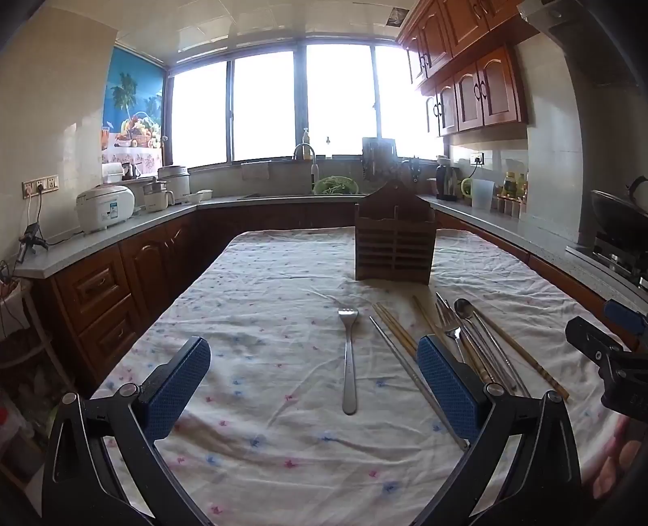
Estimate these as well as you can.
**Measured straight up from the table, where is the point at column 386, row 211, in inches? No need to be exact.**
Approx. 5 in.

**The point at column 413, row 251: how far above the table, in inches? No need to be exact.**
Approx. 2 in.

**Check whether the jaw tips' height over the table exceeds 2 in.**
Yes.

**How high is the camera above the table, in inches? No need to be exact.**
Approx. 8 in.

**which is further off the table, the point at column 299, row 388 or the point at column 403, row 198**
The point at column 403, row 198.

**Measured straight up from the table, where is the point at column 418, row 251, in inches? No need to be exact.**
Approx. 2 in.

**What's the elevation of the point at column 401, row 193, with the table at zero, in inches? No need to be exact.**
Approx. 6 in.

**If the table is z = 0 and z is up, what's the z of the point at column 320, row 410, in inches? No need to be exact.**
Approx. 0 in.

